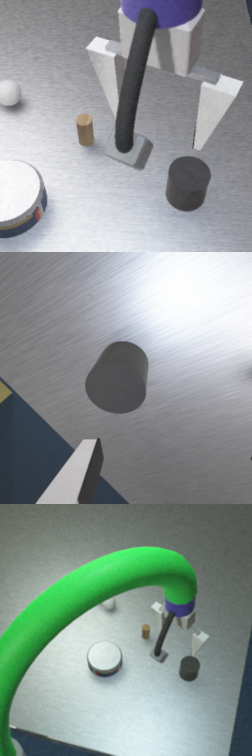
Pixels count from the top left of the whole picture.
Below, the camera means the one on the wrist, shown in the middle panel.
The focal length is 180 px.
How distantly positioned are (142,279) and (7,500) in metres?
2.41

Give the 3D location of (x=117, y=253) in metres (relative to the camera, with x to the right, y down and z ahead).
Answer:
(-0.005, -0.088, 0.130)

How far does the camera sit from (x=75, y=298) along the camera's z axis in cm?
15.1

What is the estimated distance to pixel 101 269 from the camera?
0.14 metres

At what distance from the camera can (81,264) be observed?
13.7 centimetres

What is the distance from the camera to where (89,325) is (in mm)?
160

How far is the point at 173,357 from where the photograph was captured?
163 mm

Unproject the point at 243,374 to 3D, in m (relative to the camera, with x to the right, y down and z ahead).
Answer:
(0.112, -0.003, 0.161)

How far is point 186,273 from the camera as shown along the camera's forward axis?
128 mm

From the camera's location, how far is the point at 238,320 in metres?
0.14

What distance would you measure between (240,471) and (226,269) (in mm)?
250

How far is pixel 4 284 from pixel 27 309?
0.88 inches

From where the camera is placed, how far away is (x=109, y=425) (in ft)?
0.72

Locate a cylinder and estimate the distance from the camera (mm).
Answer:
(119, 378), 132 mm
